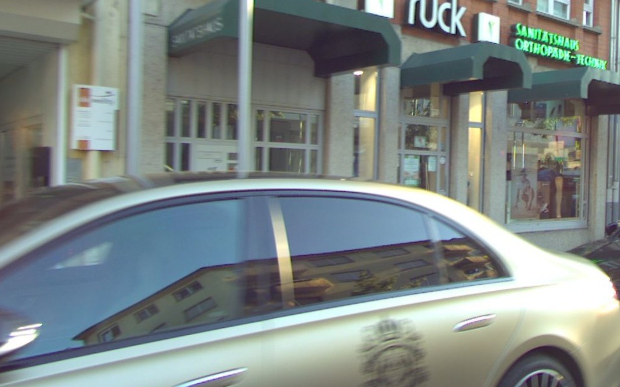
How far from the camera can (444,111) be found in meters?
8.69

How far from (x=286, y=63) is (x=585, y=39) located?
6.19 meters

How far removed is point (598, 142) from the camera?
35.2 feet

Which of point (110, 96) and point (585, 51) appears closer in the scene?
point (110, 96)

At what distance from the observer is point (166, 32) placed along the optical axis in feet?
20.8

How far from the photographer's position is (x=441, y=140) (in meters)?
8.66

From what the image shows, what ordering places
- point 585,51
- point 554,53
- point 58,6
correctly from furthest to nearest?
point 585,51 > point 554,53 > point 58,6

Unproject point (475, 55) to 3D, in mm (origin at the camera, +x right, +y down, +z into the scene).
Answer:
(1946, -1560, 6932)

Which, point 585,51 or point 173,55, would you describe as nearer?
point 173,55

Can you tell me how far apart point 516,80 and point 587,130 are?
4.03m

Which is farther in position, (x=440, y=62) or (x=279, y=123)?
(x=279, y=123)

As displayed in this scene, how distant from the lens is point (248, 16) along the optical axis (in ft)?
15.9

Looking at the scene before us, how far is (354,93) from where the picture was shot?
299 inches

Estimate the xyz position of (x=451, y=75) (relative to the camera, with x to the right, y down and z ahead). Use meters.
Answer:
(1.73, -1.38, 7.23)

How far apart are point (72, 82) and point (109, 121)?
462 mm

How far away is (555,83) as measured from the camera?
8513mm

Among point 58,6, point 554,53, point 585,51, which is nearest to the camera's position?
point 58,6

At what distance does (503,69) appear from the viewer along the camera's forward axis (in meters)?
7.72

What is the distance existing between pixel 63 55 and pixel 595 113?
8922 mm

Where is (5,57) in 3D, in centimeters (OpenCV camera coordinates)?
(-309, -136, 667)

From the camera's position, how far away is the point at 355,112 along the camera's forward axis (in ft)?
24.9

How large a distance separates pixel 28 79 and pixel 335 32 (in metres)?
3.52

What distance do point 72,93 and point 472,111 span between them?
5909mm
